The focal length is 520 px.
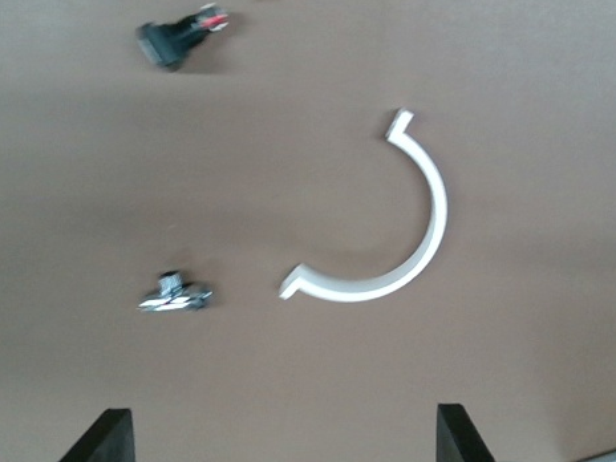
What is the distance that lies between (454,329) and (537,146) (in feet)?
0.61

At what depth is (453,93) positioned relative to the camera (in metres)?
0.42

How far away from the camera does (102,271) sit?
490mm

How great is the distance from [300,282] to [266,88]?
0.17 metres

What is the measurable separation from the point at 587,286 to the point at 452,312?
0.414ft

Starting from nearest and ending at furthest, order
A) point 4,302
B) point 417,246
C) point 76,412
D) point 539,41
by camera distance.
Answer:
point 539,41, point 417,246, point 4,302, point 76,412

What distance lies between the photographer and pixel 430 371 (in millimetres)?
507

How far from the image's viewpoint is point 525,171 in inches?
17.19

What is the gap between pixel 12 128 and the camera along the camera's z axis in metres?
0.45

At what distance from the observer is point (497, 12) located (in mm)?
396

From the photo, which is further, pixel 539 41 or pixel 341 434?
pixel 341 434

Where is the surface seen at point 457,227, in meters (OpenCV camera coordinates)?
(0.134, -0.003, 0.456)

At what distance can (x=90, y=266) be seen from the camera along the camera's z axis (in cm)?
48.8

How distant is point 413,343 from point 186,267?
0.750 ft

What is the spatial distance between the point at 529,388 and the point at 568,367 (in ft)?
0.14

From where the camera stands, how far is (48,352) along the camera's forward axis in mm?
524

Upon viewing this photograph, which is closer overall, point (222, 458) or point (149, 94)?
point (149, 94)

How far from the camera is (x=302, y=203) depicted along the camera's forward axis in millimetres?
457

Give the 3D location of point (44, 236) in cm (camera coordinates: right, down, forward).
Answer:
(-24.4, 0.5, 48.1)

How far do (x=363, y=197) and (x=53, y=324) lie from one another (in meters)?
0.33

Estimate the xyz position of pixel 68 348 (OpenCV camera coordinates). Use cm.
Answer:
(-24.0, 11.8, 52.1)

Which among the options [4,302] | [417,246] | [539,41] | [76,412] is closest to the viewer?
[539,41]
